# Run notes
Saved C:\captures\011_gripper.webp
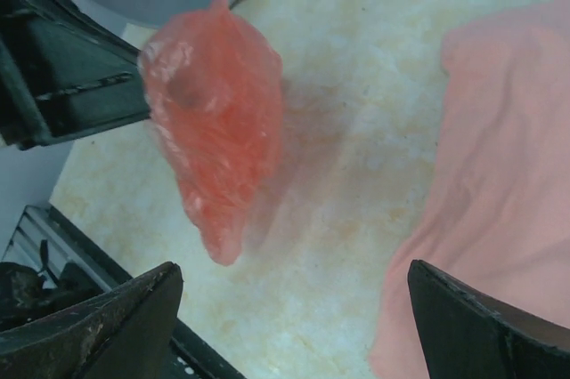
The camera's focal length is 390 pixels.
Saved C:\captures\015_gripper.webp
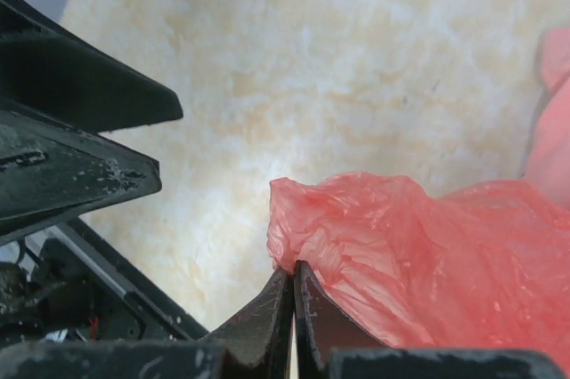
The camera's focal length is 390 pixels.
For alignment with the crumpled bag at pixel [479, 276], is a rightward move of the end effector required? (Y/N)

Y

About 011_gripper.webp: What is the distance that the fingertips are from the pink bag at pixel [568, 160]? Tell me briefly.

Something like 23.0cm.

